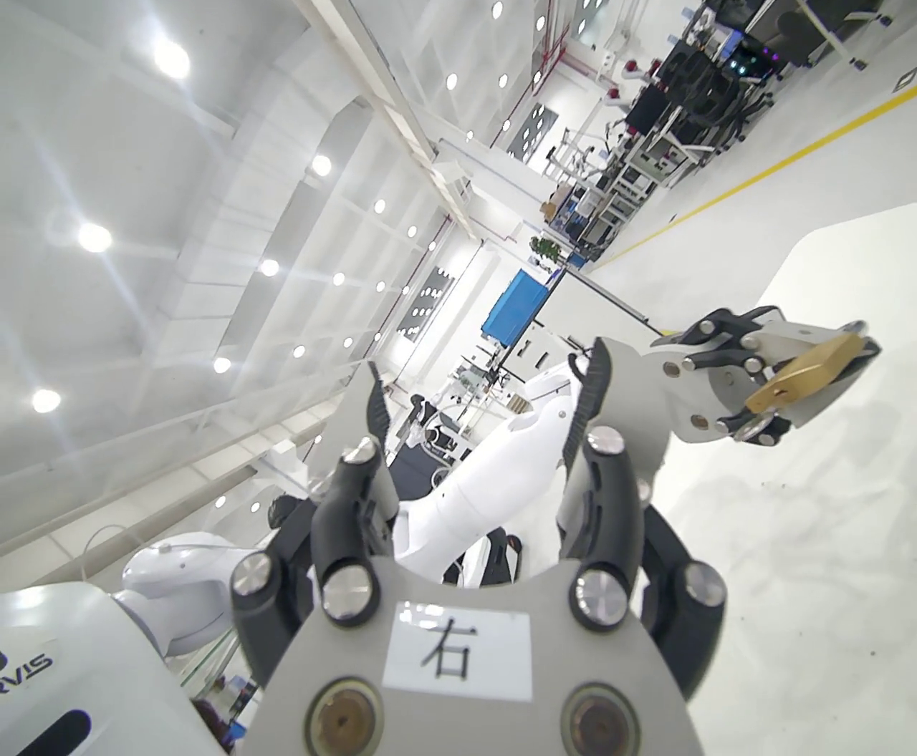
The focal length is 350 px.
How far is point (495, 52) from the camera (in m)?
4.625
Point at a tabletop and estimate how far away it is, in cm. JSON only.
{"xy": [824, 572], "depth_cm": 23.9}
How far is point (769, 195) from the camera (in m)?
2.064
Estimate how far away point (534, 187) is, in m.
4.628
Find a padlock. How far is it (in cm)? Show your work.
Location: (809, 372)
Edge pixels: (796, 358), (815, 392)
Span in the image = sqrt((815 - 796)^2 + (392 - 358)^2) = 39 px
True span ≈ 1.7 cm
Depth = focal length * true span / span in the image = 350 * 1.7 / 39 = 15.3 cm
